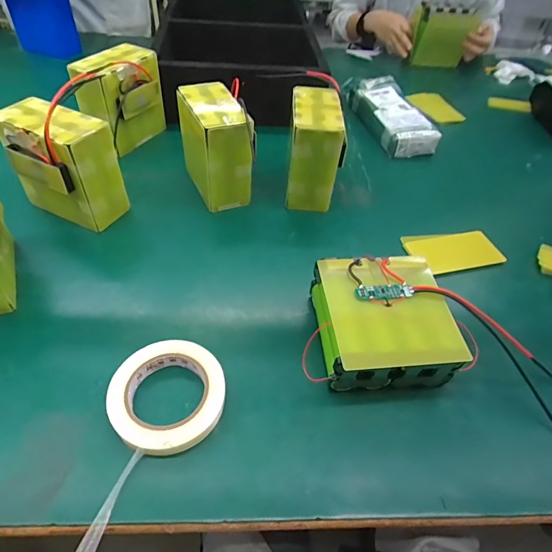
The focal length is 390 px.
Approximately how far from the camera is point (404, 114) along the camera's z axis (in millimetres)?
789

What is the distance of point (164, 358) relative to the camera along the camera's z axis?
432 mm

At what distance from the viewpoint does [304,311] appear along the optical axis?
502mm

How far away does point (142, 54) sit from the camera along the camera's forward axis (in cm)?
67.7

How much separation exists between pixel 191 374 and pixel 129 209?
30.7 cm

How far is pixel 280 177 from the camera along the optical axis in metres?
0.686

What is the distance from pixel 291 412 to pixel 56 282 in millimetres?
352

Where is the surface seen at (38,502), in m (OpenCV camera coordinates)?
(-0.212, 0.202, 0.346)

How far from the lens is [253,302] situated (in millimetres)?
511

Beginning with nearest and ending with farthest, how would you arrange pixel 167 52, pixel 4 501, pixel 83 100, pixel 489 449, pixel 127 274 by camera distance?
pixel 4 501, pixel 489 449, pixel 127 274, pixel 83 100, pixel 167 52

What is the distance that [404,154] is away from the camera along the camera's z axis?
760 millimetres

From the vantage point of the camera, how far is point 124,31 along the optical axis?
1143mm

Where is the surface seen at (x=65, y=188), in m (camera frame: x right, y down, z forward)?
(-0.283, -0.117, 0.516)

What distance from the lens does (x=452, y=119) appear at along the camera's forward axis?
33.76 inches

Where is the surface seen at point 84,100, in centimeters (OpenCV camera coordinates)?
(-31.9, -29.2, 64.1)

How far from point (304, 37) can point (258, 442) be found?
33.50 inches

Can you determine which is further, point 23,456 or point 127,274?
point 127,274

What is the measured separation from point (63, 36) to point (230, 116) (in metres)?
0.740

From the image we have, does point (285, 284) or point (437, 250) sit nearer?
point (285, 284)

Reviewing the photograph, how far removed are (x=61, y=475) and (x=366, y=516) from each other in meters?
0.285

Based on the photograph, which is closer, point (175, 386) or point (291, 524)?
point (291, 524)

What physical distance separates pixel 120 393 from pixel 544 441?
1.465ft

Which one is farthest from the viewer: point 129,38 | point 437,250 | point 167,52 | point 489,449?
point 129,38
